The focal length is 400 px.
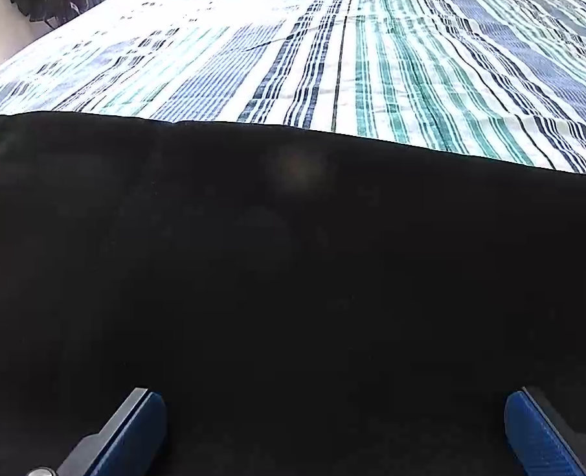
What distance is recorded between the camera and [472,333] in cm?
11.3

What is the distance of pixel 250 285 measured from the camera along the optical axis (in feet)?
0.43

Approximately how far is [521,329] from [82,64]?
1.706 ft

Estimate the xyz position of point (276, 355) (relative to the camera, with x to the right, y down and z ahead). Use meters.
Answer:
(-0.005, 0.035, 0.116)

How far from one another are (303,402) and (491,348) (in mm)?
61

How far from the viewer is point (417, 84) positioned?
278 millimetres

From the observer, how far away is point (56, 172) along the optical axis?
0.18 meters

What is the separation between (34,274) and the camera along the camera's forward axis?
14.4 centimetres

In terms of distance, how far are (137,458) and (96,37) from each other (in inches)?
25.41

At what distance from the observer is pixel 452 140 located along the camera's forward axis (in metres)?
0.21

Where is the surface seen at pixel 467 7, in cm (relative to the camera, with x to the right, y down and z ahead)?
(28.3, -40.2, 54.6)

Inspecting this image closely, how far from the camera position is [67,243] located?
153 mm

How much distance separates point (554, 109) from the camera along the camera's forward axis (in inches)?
10.00

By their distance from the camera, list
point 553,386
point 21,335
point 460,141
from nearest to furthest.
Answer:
1. point 553,386
2. point 21,335
3. point 460,141

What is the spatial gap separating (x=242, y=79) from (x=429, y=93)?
145 mm

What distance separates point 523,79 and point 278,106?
0.23m

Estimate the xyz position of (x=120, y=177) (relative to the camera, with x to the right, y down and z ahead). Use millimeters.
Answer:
(-81, -29, 174)

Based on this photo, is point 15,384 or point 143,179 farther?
point 143,179

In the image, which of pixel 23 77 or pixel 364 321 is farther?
pixel 23 77

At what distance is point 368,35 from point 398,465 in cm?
40.7

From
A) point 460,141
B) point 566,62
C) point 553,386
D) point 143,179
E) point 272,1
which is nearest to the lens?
point 553,386

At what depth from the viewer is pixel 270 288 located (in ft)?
0.43

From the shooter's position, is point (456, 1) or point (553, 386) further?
point (456, 1)
